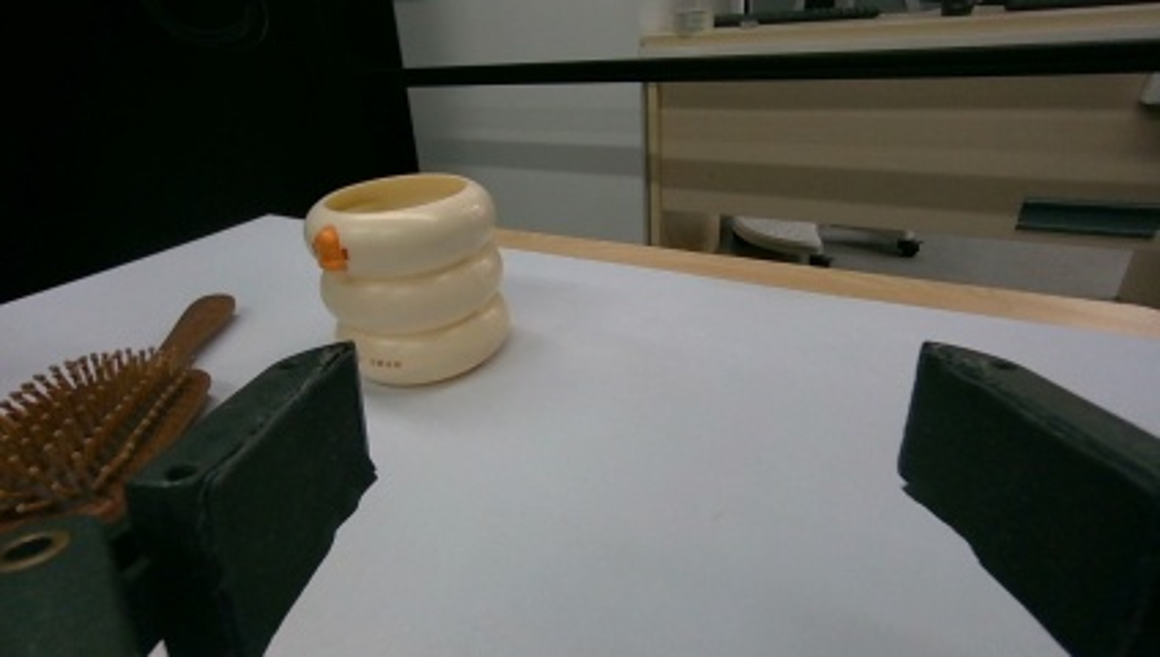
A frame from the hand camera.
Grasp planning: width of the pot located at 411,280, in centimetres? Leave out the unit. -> 9.7
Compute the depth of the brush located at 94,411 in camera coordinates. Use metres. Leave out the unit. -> 0.273
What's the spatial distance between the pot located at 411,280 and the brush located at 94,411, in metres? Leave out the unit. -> 0.155
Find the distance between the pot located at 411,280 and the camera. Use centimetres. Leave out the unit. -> 30.2
